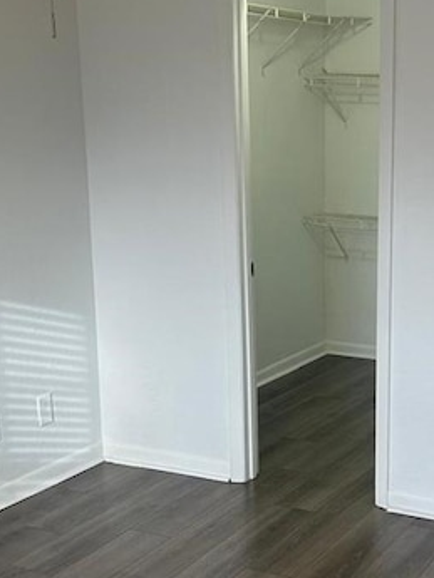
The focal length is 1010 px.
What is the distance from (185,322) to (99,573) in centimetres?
125

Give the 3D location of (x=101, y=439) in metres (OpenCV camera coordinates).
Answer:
(-0.54, 0.72, 4.85)

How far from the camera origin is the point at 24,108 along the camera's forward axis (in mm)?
4301

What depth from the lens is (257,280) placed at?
601cm

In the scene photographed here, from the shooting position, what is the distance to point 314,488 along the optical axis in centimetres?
440

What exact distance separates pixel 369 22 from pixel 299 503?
10.7 ft

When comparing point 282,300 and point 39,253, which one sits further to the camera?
point 282,300

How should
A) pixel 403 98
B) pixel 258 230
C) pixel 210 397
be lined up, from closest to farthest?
pixel 403 98 < pixel 210 397 < pixel 258 230

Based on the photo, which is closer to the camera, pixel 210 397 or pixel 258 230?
pixel 210 397

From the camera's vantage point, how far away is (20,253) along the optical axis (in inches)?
171

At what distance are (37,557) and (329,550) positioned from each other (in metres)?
1.10

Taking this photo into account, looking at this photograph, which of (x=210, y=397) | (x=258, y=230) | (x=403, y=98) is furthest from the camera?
(x=258, y=230)

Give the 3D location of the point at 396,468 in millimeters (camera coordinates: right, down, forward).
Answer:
(738, 740, 4075)

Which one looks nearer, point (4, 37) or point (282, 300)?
point (4, 37)

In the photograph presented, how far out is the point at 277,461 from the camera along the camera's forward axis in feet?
15.6

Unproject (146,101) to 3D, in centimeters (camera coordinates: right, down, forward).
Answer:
(-29, -79, 444)

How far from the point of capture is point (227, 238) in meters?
4.33

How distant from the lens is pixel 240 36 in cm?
423

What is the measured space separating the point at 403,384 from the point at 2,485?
1733 millimetres

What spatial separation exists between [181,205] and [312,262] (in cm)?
228

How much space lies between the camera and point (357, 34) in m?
6.28

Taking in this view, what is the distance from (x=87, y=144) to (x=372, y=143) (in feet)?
7.62

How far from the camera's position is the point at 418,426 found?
400 cm
